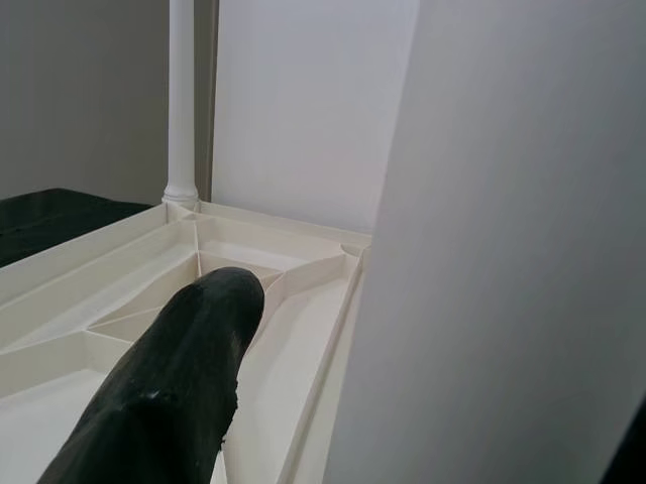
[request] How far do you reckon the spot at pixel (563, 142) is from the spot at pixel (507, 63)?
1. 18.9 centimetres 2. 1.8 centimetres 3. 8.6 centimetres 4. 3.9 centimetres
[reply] 2.
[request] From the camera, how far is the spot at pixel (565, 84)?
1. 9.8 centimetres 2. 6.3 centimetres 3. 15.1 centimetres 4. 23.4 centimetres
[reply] 2.
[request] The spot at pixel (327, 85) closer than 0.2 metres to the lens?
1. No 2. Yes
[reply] 1.
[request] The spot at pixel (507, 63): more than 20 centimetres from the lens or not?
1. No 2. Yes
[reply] 1.
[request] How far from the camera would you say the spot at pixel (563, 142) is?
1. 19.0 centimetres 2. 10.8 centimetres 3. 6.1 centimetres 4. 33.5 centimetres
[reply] 3.
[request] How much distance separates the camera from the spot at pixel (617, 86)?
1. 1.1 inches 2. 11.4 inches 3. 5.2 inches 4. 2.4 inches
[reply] 4.
